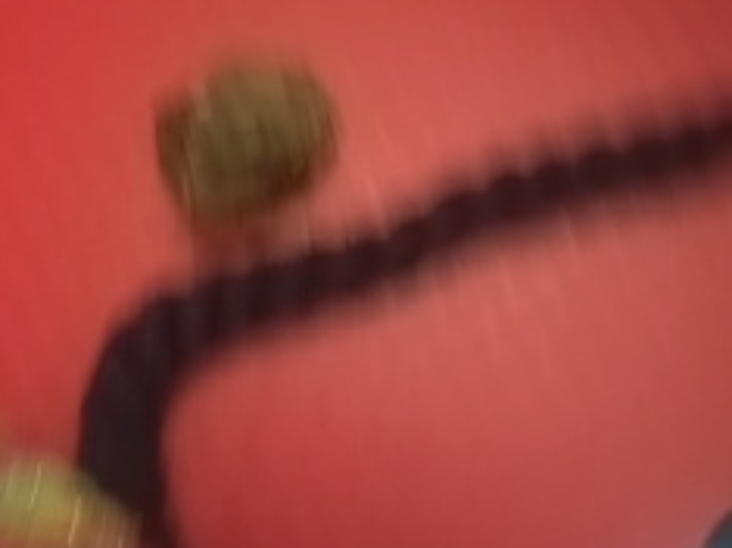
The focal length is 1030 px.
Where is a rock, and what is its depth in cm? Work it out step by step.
Location: (250, 135)
Opposite edges: (205, 78), (288, 203)
Size in the image = √((288 - 205)² + (203 - 78)²) = 150 px
Actual size ≈ 3.3 cm
Depth = focal length · actual size / size in the image = 1030 · 3.3 / 150 = 22.7 cm
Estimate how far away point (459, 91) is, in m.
0.23
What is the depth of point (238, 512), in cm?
21.8
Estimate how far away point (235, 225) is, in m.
0.23
